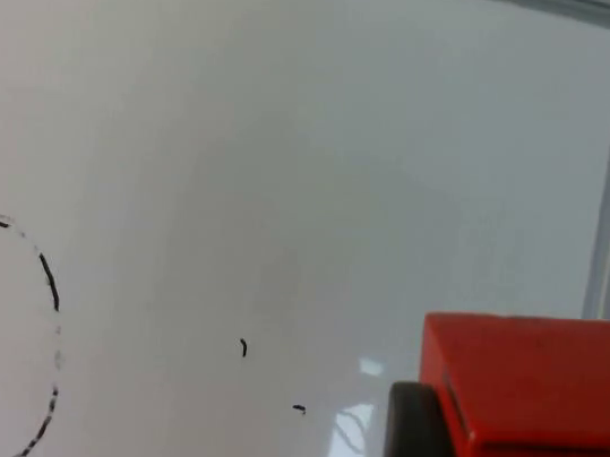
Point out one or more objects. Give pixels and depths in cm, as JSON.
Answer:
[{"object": "red cube", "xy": [553, 408], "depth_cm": 8.8}]

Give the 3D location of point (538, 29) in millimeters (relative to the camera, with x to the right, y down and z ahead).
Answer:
(123, -105, 369)

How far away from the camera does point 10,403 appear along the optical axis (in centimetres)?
33.1

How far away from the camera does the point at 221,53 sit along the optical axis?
1.182ft

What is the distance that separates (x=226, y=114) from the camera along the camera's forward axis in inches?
14.01

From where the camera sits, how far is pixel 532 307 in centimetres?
35.0

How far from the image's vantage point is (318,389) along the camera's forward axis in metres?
0.339

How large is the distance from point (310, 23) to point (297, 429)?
0.208 meters

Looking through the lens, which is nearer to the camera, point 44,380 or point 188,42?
point 44,380

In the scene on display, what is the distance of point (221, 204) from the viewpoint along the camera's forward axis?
13.74 inches

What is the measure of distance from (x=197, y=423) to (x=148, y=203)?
0.111m

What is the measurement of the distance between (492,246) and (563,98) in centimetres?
8.7

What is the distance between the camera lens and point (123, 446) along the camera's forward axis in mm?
331

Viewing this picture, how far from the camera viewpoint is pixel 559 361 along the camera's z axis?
0.106 m

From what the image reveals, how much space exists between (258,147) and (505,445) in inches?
11.21

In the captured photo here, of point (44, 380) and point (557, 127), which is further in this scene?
point (557, 127)

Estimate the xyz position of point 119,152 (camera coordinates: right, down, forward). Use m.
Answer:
(-0.093, -0.038, 0.350)
